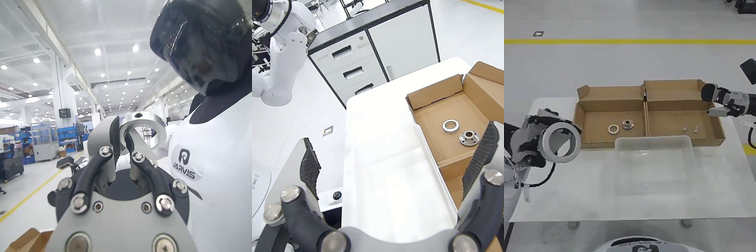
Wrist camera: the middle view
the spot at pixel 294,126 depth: 2.4 m
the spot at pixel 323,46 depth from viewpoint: 1.0 m
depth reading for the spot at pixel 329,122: 2.2 m
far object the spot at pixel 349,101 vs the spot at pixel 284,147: The spot at pixel 284,147
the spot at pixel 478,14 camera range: 2.6 m
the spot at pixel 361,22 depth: 1.0 m
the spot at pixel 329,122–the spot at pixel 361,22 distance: 1.4 m
